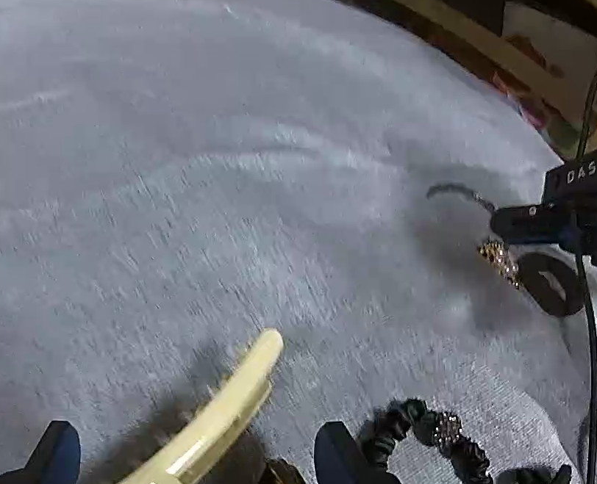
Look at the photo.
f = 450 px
From where the picture was taken, the surface at (94, 59) is about 30.3 cm away.
The image puts the surface at (89, 287) at a depth of 16.1 cm.
Relative to the surface at (160, 272), the surface at (435, 213) is further back by 9.1 cm.
Of the surface at (87, 164) and the surface at (127, 327), the one with the larger depth is the surface at (87, 164).
The camera sees the surface at (486, 443) at a depth of 15.8 cm.
A straight line from the surface at (160, 272) to the surface at (94, 59) would be 22.3 cm long.
